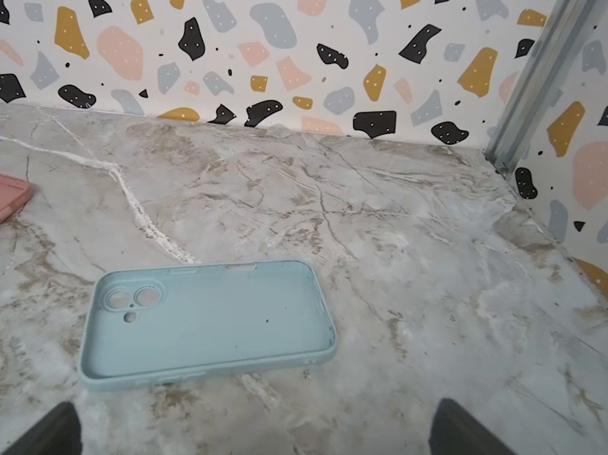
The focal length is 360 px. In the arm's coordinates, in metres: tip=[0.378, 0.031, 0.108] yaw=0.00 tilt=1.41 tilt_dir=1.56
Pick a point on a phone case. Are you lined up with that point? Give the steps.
Phone case: pixel (177, 322)
Going straight down, the gripper lands: below the image
Offset right in the image: about -0.042 m
Offset up in the image: about 0.098 m
Image right, in the arm's axes = (cos(yaw), sin(yaw)) = (cos(0.00), sin(0.00)) = (1.000, 0.000)
Image up, in the arm's axes = (-sin(yaw), cos(yaw)) = (0.000, 1.000)
Move = offset right * image right + offset up * image up = -0.042 * (1.000, 0.000) + 0.098 * (0.000, 1.000) = (-0.042, 0.098) m
Goal = tip + move = (0.378, 0.031) + (-0.042, 0.098) = (0.336, 0.129) m
Distance to move = sqrt((-0.042)^2 + 0.098^2) = 0.107 m
Lined up (within 0.02 m)? 0.107 >= 0.02, so no
